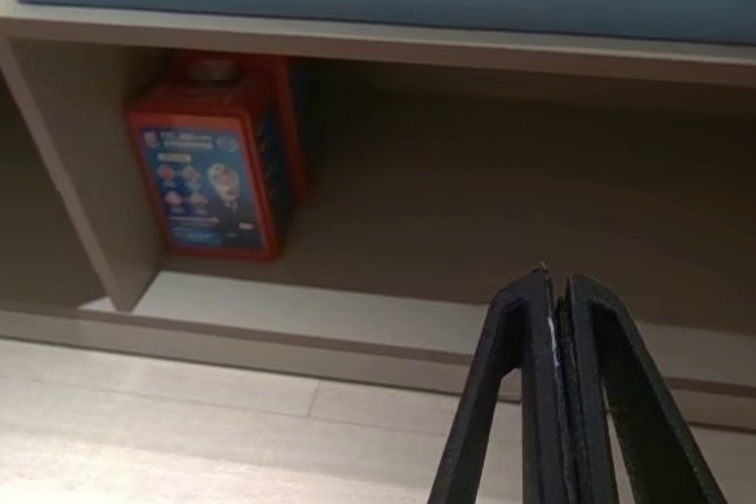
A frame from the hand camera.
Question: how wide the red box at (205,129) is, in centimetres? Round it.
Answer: 15 cm

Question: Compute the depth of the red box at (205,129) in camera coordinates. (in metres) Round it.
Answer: 0.90 m

